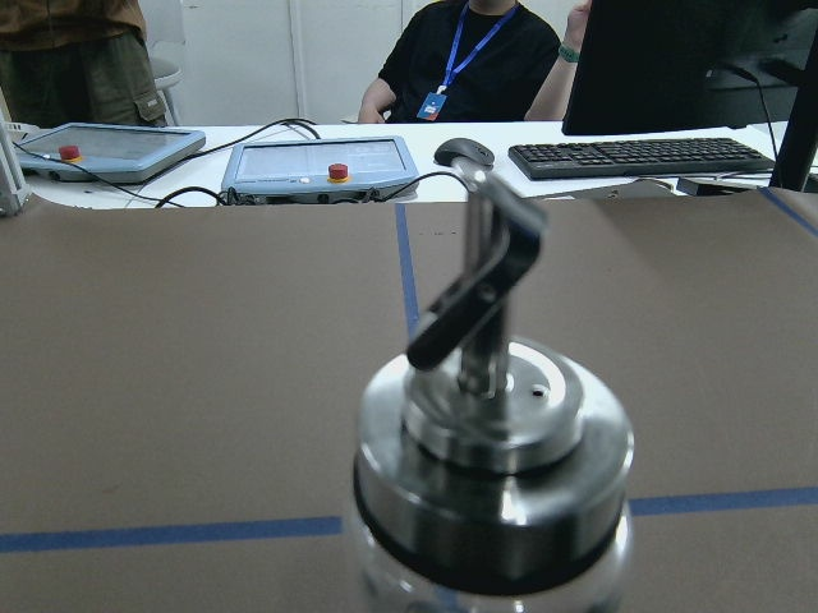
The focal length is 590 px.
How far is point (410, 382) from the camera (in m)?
0.126
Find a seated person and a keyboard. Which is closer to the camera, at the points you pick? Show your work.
Seated person: pixel (473, 64), depth ≈ 161.5 cm
Keyboard: pixel (639, 156), depth ≈ 102.4 cm
Depths: 102.4 < 161.5
Closer: keyboard
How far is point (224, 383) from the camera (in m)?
0.374
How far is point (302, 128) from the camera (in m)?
1.189
